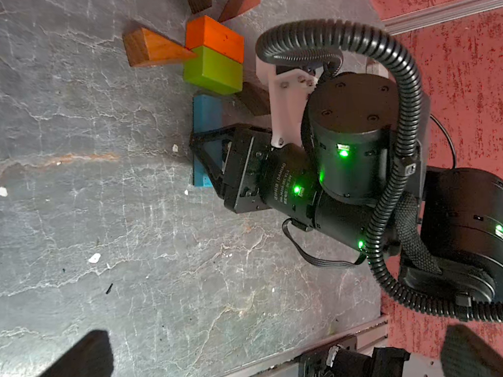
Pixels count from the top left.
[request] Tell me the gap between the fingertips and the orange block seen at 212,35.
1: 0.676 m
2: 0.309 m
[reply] 2: 0.309 m
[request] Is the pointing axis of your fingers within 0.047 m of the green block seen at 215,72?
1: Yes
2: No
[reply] 2: No
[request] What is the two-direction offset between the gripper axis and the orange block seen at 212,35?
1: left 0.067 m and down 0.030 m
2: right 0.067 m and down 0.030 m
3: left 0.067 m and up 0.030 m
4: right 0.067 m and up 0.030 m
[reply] 3: left 0.067 m and up 0.030 m
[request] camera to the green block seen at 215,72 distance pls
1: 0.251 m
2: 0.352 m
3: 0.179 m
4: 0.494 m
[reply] 2: 0.352 m
